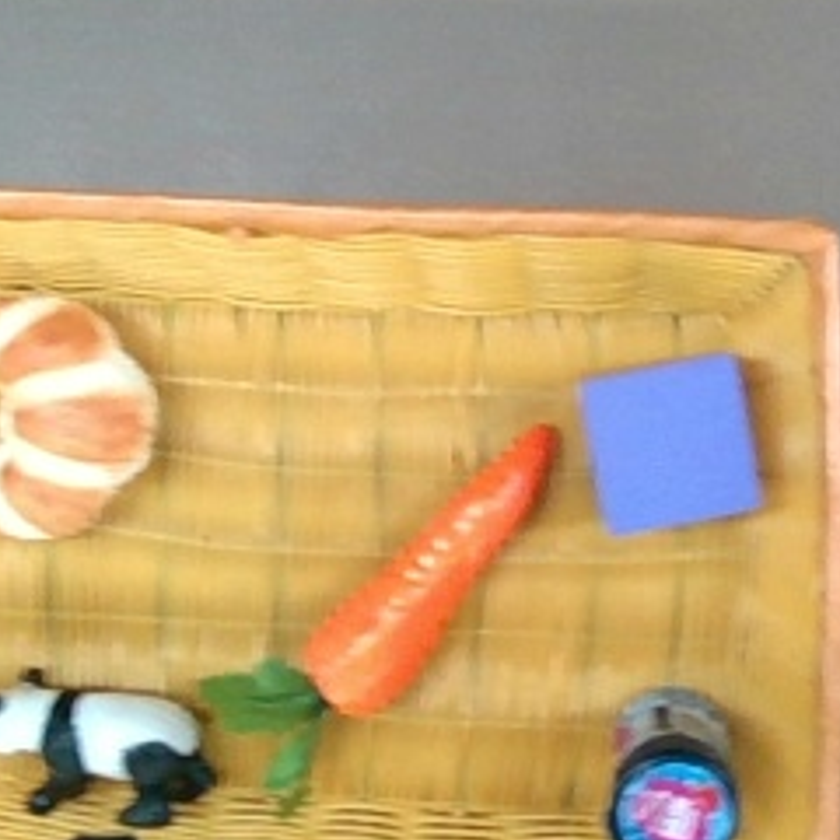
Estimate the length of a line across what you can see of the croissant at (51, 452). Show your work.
True span ≈ 9.3 cm
Endpoints: (42, 537), (67, 303)
Span in pixels = √((67 - 42)² + (537 - 303)²) = 235 px
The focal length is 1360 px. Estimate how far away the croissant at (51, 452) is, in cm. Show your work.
Depth = focal length · true span / span in pixels = 1360 · 9.3 / 235 = 53.8 cm
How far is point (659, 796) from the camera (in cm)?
49.6
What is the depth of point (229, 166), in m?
0.569
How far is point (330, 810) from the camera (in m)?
0.574
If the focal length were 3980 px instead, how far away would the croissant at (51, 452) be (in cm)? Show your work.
Depth = focal length · true span / span in pixels = 3980 · 9.3 / 235 = 157.5 cm
